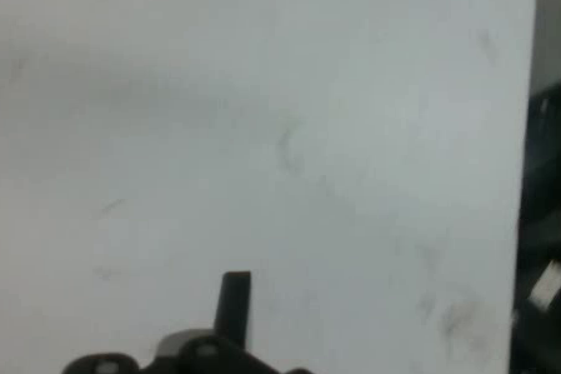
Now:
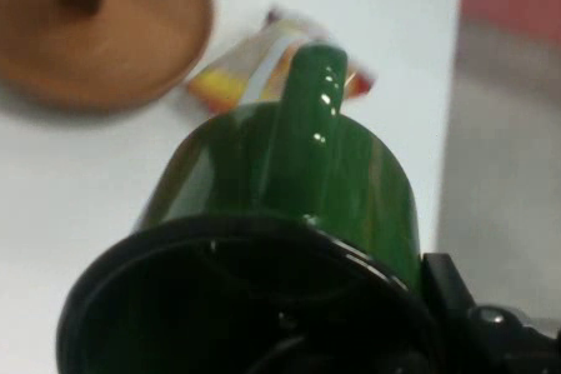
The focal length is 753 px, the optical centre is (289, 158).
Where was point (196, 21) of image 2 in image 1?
out of view
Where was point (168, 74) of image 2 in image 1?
out of view
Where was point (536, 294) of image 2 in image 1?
out of view
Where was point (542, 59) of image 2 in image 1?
out of view
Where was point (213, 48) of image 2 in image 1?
out of view
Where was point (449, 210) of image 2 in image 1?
out of view
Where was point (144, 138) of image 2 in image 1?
out of view
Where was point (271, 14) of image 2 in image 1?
out of view
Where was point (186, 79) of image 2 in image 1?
out of view
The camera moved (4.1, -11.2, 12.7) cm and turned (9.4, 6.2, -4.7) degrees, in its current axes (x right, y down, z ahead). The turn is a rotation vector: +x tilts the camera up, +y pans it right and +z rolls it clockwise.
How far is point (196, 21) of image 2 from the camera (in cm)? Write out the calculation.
In image 1: out of view, so can't triangulate
Depth by eye ≈ 46.1 cm
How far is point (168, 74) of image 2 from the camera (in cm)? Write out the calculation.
In image 1: out of view, so can't triangulate
Depth by eye ≈ 43.9 cm
